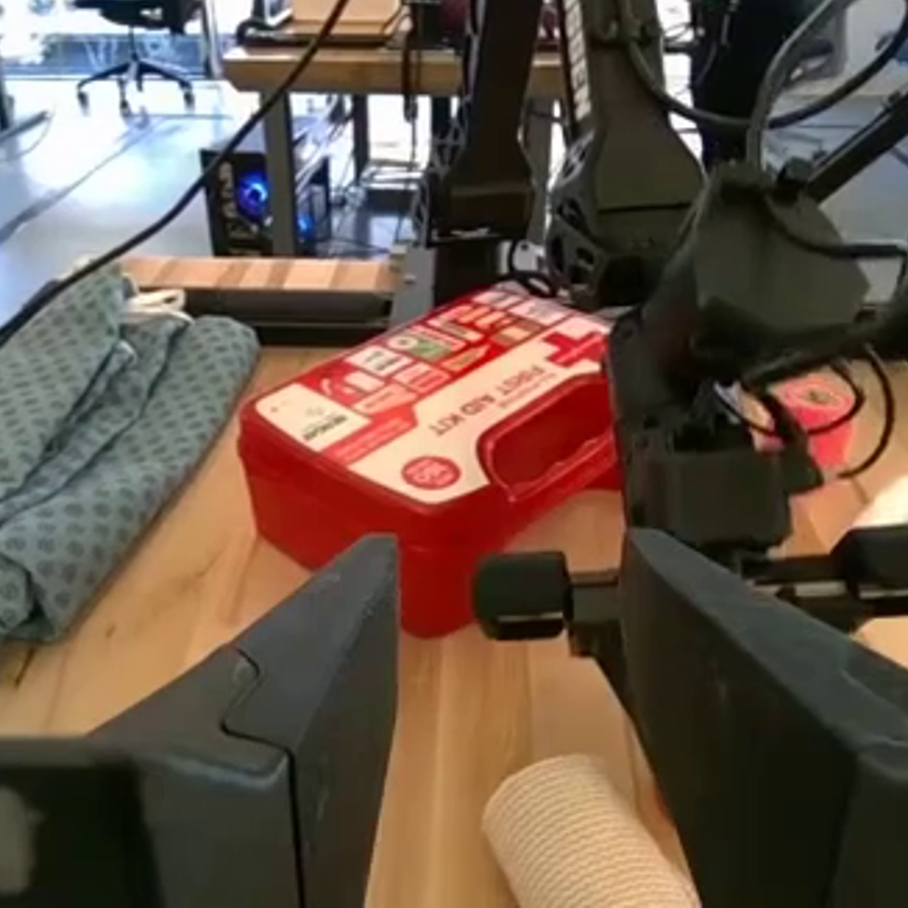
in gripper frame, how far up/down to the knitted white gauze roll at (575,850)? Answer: down 21.4 centimetres
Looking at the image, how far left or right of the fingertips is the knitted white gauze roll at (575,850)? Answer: right 4.2 centimetres
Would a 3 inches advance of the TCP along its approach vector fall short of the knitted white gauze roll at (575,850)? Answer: yes
